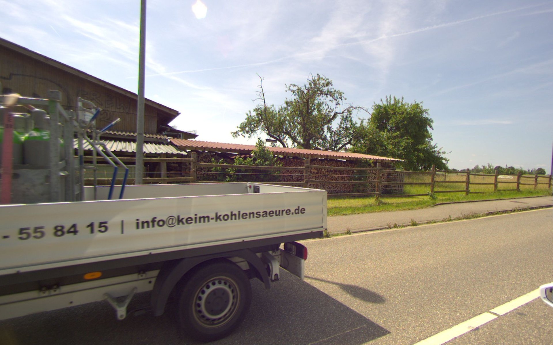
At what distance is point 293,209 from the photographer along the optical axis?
9.27ft

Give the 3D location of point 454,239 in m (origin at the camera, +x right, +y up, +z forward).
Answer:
(4.09, -1.45, 6.58)

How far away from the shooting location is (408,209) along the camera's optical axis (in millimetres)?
10982

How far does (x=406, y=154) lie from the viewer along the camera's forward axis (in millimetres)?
24791

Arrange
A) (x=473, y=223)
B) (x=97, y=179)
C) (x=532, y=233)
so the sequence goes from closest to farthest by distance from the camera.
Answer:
(x=97, y=179), (x=532, y=233), (x=473, y=223)

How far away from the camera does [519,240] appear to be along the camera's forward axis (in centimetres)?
667

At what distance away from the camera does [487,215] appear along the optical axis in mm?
10358

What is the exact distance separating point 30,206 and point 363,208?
3.03 metres

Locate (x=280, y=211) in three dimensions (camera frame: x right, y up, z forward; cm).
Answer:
(2, -35, 279)

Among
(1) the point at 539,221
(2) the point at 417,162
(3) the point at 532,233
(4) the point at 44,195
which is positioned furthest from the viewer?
(2) the point at 417,162

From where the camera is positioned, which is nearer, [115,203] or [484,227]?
[115,203]

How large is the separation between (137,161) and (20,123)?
0.84m

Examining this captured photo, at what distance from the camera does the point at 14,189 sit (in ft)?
5.86

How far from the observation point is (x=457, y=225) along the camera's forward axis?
8287mm

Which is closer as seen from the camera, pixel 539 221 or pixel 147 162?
pixel 147 162

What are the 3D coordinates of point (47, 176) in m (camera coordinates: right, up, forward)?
(-1.66, -0.01, 2.04)

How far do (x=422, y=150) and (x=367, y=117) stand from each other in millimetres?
5678

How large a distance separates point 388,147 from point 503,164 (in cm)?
6806

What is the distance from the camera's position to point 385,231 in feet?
23.9

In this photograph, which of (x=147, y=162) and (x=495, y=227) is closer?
(x=147, y=162)

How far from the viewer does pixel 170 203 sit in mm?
2232

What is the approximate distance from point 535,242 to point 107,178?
8.53 meters

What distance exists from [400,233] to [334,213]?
471 centimetres
